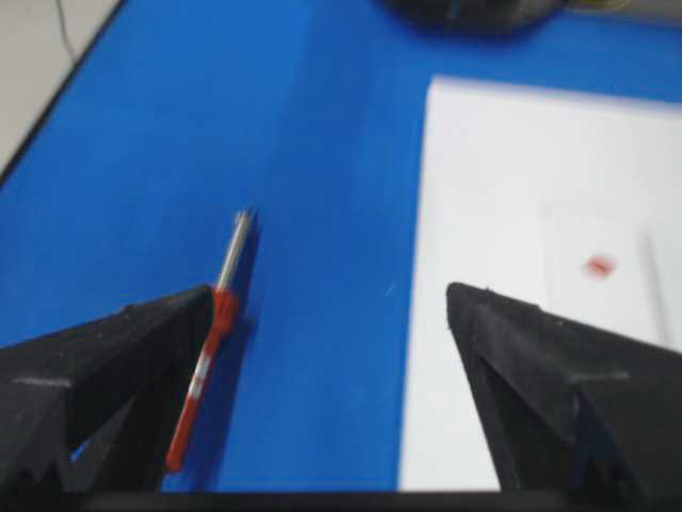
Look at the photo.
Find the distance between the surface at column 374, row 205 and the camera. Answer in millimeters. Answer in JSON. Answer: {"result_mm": 367}
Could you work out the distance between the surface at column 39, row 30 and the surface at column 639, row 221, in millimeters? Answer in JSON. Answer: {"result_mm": 381}
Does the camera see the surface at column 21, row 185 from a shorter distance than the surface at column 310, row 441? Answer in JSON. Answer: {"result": false}
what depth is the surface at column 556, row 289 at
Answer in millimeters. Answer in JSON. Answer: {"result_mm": 336}
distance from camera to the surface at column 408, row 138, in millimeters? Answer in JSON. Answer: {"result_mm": 398}
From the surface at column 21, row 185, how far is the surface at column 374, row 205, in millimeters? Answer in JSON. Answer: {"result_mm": 190}
